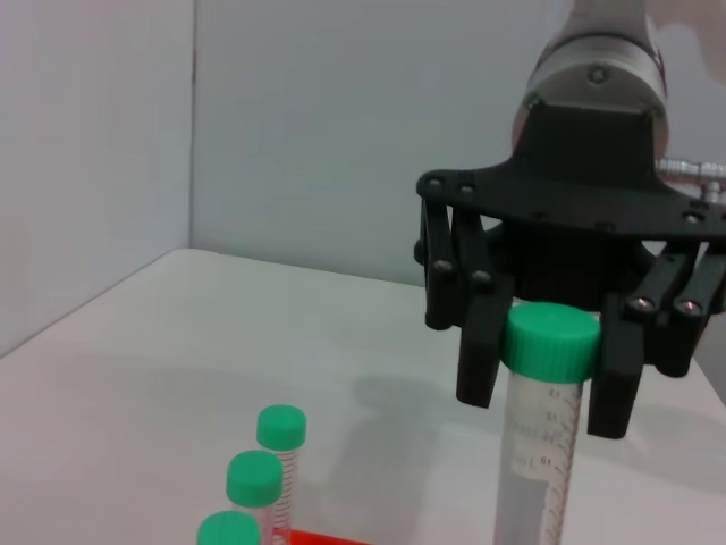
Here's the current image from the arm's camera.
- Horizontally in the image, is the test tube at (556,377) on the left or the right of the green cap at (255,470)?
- Right
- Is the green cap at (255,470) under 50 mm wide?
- Yes
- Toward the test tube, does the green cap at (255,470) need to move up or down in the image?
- Up
